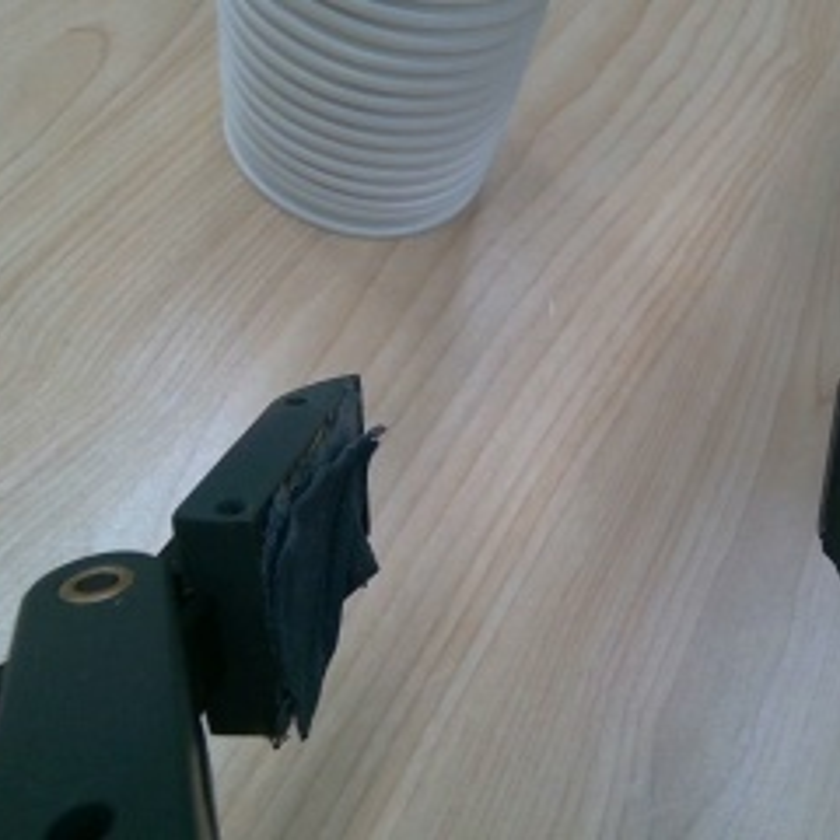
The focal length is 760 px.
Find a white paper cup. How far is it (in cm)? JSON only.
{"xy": [369, 82], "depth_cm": 15.5}
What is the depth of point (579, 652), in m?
0.167
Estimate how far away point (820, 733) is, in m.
0.176
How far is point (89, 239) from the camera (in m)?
0.175
